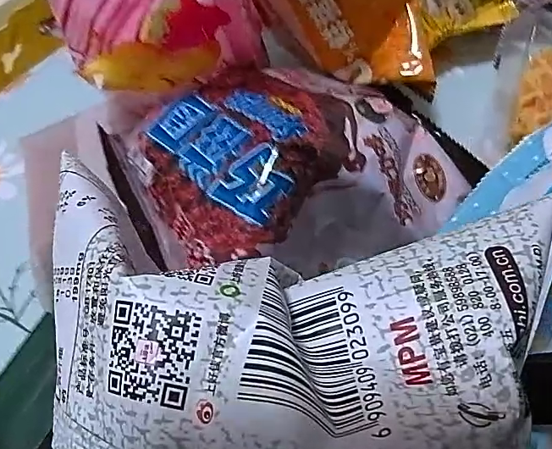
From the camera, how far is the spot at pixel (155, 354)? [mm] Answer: Maybe 77 mm.
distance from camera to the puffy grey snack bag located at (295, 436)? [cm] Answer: Somewhere near 6.7 cm.
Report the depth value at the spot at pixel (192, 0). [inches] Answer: 6.3 in from the camera.
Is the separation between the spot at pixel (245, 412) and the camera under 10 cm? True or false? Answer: True
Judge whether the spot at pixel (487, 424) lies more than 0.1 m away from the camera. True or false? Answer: False
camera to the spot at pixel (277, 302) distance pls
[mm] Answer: Depth: 80 mm.
